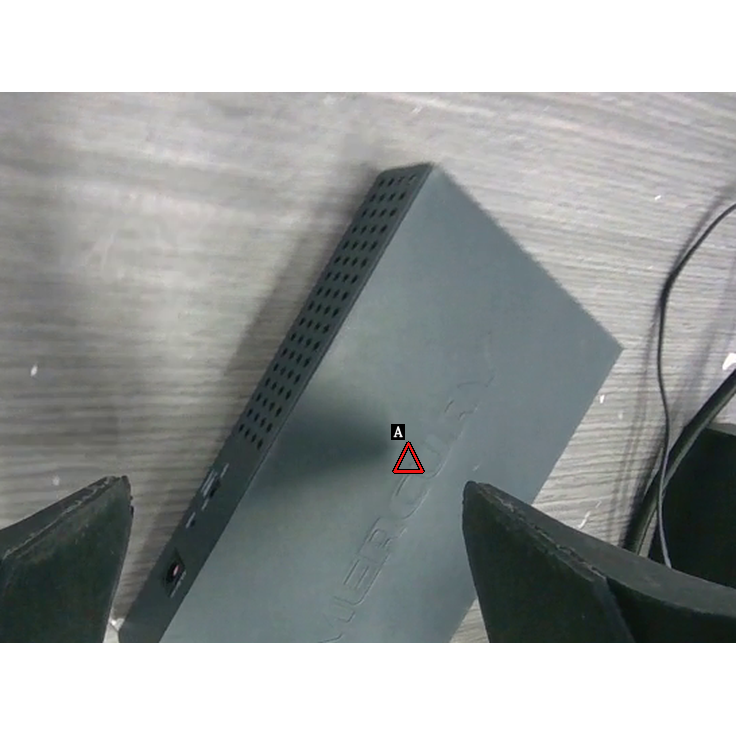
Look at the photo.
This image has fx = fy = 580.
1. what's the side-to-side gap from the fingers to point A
right: 3.3 cm
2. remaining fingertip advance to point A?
approx. 1.8 cm
